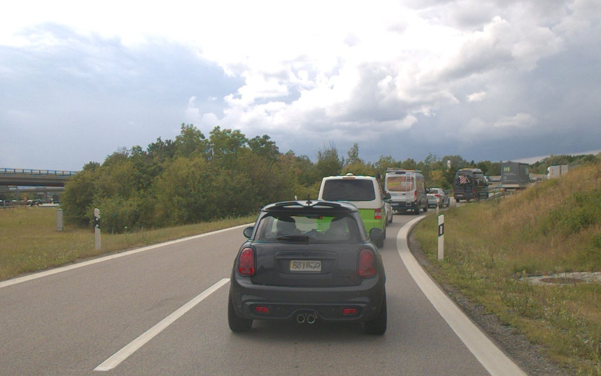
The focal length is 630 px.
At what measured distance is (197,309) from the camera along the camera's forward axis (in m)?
8.31

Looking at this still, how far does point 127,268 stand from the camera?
500 inches

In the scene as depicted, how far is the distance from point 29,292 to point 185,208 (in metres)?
30.5

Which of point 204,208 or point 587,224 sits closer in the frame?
point 587,224

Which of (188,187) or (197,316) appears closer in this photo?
(197,316)

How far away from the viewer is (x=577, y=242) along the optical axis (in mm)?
15492

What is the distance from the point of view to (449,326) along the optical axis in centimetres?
746

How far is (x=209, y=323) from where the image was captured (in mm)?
7468

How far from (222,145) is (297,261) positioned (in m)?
50.5

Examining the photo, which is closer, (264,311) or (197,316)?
(264,311)

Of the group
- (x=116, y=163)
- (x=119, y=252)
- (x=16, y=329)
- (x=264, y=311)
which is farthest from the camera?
(x=116, y=163)

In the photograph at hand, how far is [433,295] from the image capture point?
31.1 ft

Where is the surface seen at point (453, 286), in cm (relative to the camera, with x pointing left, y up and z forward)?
(-261, -160, 1079)

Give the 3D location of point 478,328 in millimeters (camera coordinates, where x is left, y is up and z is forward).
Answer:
(-2026, -1521, 7187)

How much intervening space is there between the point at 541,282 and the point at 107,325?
23.6 feet

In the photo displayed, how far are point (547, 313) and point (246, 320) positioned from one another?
408 centimetres

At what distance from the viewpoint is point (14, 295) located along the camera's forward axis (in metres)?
9.31

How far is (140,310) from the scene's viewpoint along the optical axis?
8.22 metres

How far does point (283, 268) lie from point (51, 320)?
3.28 meters

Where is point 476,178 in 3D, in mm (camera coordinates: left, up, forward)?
(-15490, 778, 55707)

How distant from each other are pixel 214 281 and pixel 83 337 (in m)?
4.48

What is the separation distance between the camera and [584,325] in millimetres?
7416

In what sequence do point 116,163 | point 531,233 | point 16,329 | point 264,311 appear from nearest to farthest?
point 264,311 < point 16,329 < point 531,233 < point 116,163
